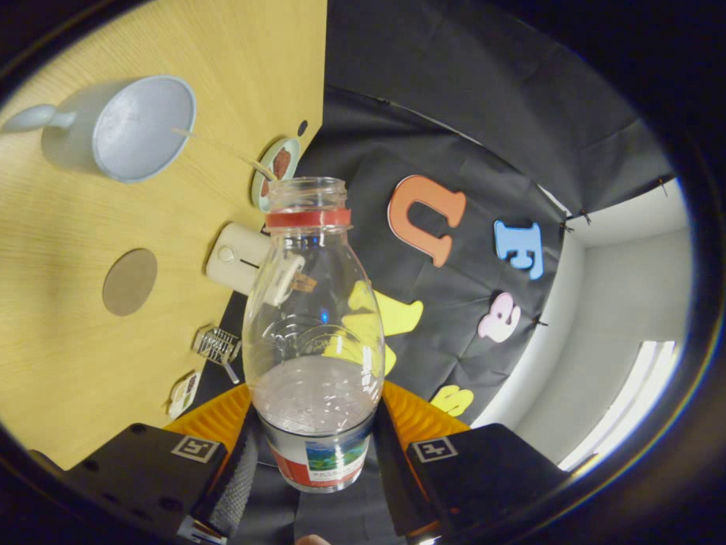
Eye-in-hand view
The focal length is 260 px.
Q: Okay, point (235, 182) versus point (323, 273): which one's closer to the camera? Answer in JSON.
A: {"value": "point (323, 273)"}
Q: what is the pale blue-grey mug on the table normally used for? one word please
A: drinking
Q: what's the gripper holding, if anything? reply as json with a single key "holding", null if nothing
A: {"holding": "clear plastic bottle"}
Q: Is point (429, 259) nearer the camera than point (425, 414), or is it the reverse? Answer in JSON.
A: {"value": "point (425, 414)"}
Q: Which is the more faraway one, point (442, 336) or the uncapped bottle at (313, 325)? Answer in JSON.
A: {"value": "point (442, 336)"}
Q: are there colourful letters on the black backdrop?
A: yes, several of them
